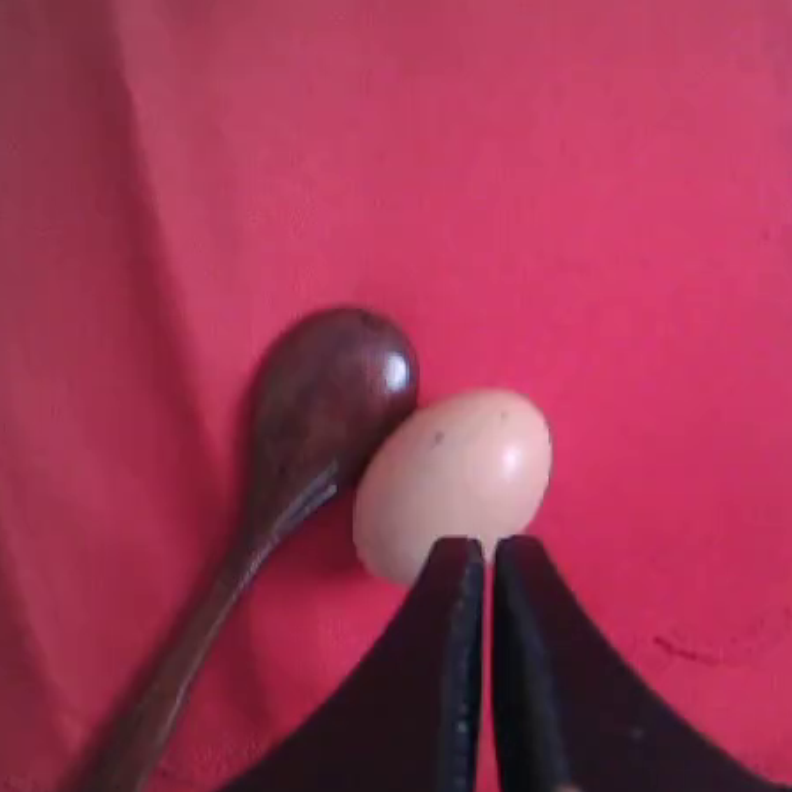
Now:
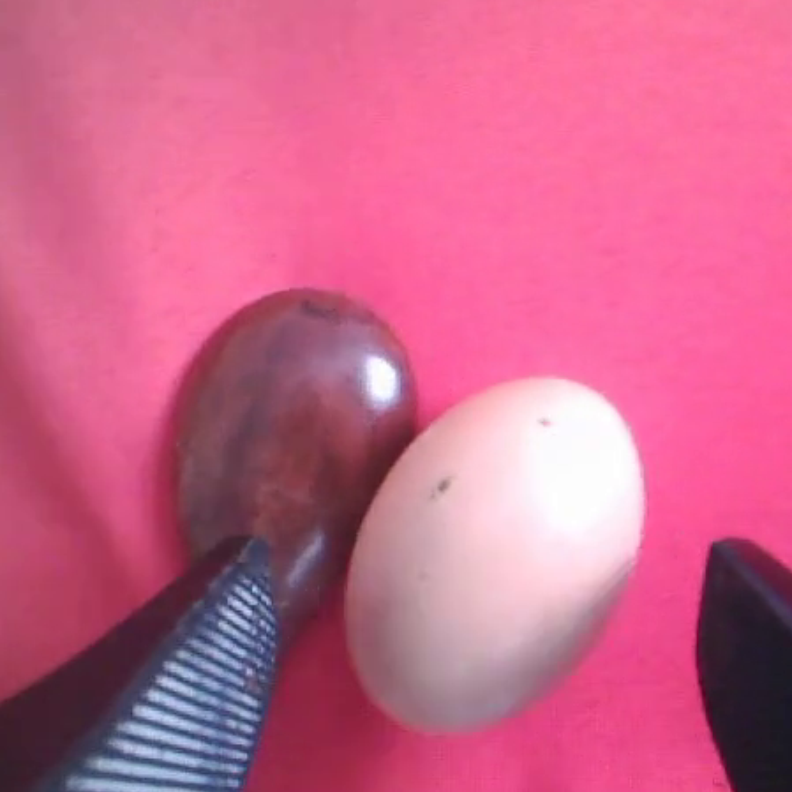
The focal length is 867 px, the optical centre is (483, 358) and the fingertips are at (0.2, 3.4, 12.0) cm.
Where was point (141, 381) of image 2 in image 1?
[244, 344]
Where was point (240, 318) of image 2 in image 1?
[316, 315]
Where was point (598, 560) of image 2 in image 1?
[518, 499]
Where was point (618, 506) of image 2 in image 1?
[536, 471]
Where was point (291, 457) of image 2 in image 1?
[337, 409]
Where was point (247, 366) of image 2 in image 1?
[319, 347]
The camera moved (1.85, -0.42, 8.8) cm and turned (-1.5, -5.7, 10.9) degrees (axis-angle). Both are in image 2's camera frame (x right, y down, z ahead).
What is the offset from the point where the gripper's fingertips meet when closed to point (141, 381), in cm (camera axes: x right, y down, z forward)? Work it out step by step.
In image 1: (244, 344)
Lens distortion: small
With the camera's turn undone = (244, 344) rotated by (1.5, 5.7, -10.9) degrees = (334, 358)
Parallax in x = 334 - 141 = 193 px
Pixels from centre = 334 - 483 = -149 px
Depth = (focal length * move right - pixels from centre * move ahead) / parallax = (867 * 1.85 - (-149) * 8.8) / 193 = (1603.95 - (-1311.2)) / 193 = 2915.15 / 193 = 15.1 cm
Right of the camera = (x - centre x) * depth / focal length = (141 - 483) * 15.1 / 867 = -6.0 cm
Down from the camera = (y - centre y) * depth / focal length = (381 - 358) * 15.1 / 867 = 0.4 cm
Offset = (right, down, depth) - fingertips = (-6.0, 0.4, 15.1) - (0.2, 3.4, 12.0) = (-6.2, -3.0, 3.1) cm
Between the fingers? no
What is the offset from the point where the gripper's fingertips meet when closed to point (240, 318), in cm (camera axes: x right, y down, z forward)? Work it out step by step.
In image 1: (316, 315)
Lens distortion: small
With the camera's turn undone = (316, 315) rotated by (1.5, 5.7, -10.9) degrees = (396, 317)
Parallax in x = 396 - 240 = 156 px
Pixels from centre = 396 - 483 = -87 px
Depth = (focal length * move right - pixels from centre * move ahead) / parallax = (867 * 1.85 - (-87) * 8.8) / 156 = (1603.95 - (-765.6)) / 156 = 2369.55 / 156 = 15.2 cm
Right of the camera = (x - centre x) * depth / focal length = (240 - 483) * 15.2 / 867 = -4.3 cm
Down from the camera = (y - centre y) * depth / focal length = (318 - 358) * 15.2 / 867 = -0.7 cm
Offset = (right, down, depth) - fingertips = (-4.3, -0.7, 15.2) - (0.2, 3.4, 12.0) = (-4.5, -4.1, 3.2) cm
Between the fingers? no
